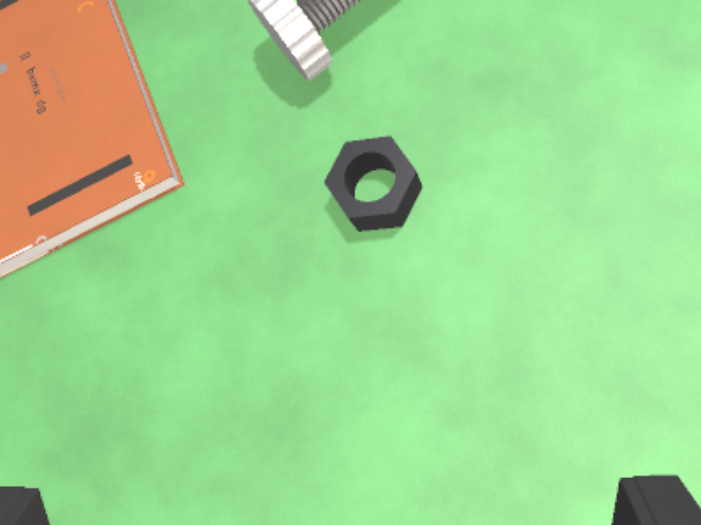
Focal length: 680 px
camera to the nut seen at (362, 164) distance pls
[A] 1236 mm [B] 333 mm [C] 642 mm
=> B
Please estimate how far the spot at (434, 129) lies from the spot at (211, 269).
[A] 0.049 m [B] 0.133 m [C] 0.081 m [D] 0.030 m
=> B
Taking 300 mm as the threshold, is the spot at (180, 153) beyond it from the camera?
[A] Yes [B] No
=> A
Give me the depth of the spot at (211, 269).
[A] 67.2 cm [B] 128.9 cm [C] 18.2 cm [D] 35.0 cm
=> D
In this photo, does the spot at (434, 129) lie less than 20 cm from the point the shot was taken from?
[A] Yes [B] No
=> B
